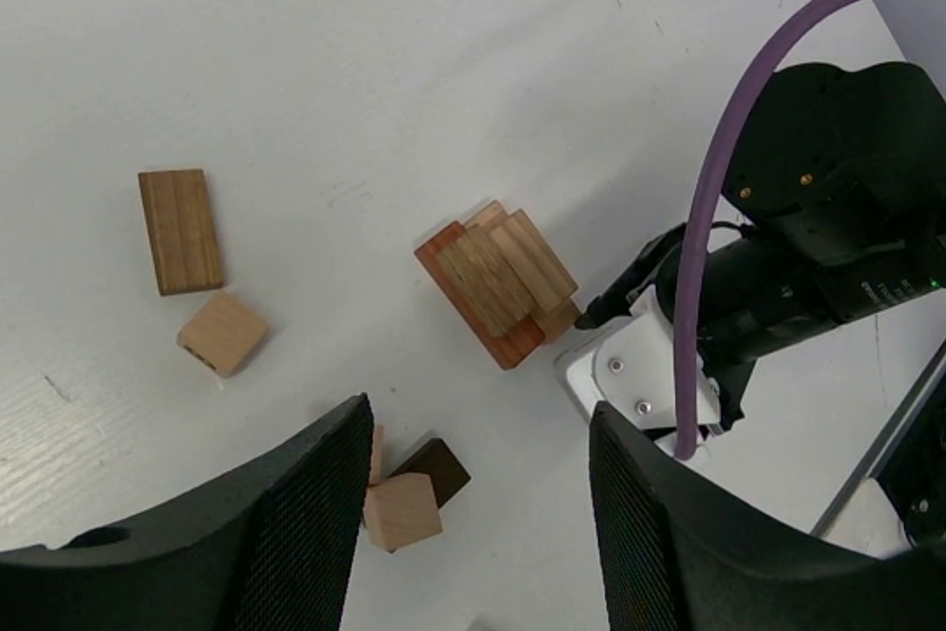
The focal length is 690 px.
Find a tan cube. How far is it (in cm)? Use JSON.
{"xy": [222, 333], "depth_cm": 32.3}
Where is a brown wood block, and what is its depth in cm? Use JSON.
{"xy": [176, 194], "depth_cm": 33.6}
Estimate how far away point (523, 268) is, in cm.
39.9
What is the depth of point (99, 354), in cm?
32.3
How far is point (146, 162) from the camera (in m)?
0.34
